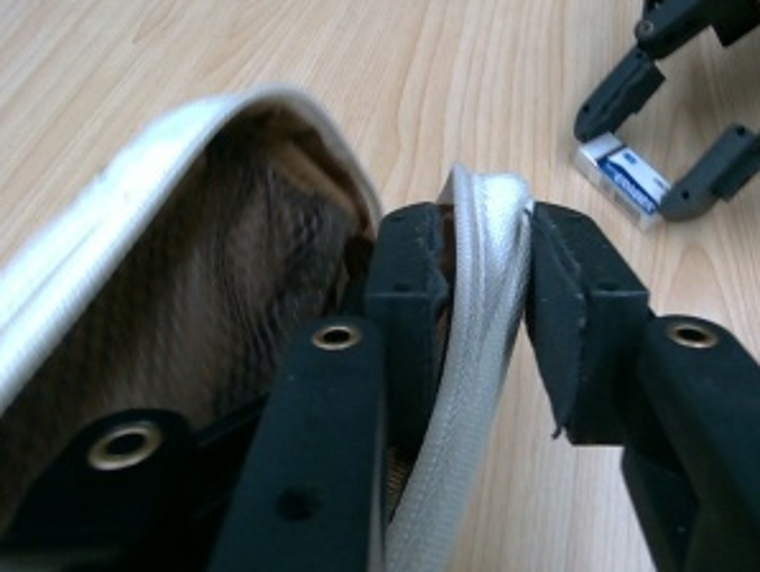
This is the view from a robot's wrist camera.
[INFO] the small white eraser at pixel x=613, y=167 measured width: 2.0 cm
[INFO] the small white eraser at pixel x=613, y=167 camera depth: 21.9 cm
